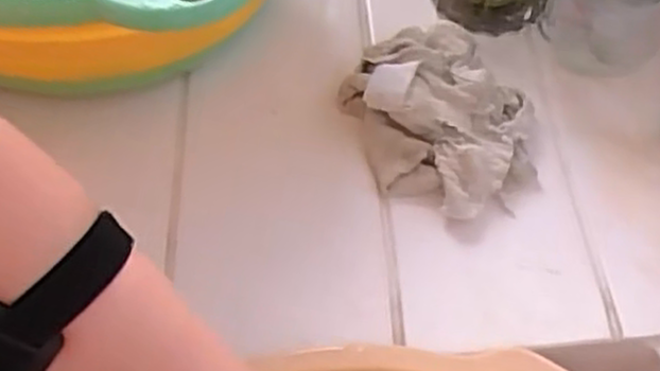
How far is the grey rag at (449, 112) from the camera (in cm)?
55.8
